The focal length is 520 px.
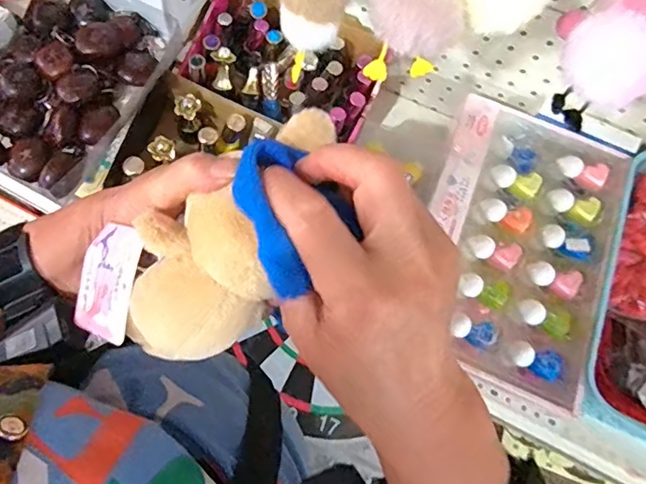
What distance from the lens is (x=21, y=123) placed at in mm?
466

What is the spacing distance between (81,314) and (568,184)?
1.636ft

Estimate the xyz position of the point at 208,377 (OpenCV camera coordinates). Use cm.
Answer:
(-9.0, 10.0, 40.1)

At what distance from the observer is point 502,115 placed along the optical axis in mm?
578

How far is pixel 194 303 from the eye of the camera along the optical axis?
26.5 cm

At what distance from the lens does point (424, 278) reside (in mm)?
224

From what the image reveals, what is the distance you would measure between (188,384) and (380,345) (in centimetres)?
20.2

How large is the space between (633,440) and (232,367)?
1.303 feet

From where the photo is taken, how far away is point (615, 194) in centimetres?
57.2

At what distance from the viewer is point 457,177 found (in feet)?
1.80

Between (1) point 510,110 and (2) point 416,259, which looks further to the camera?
(1) point 510,110

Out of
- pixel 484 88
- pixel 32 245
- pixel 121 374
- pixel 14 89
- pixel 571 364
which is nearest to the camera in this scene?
pixel 32 245

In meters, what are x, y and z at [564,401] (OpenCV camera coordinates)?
(0.201, 0.132, 0.528)

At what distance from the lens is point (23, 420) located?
236mm

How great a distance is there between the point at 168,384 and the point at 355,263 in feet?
0.70

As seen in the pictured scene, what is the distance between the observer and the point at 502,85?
23.27 inches

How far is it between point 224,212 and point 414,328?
0.10m

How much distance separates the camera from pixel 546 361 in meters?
0.53

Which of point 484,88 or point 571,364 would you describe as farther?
point 484,88

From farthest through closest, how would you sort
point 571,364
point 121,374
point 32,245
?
point 571,364 > point 121,374 > point 32,245

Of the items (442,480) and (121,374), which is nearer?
(442,480)

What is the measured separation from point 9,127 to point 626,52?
499mm

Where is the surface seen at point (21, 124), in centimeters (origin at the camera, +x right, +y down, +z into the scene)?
(-30.1, -11.6, 46.6)
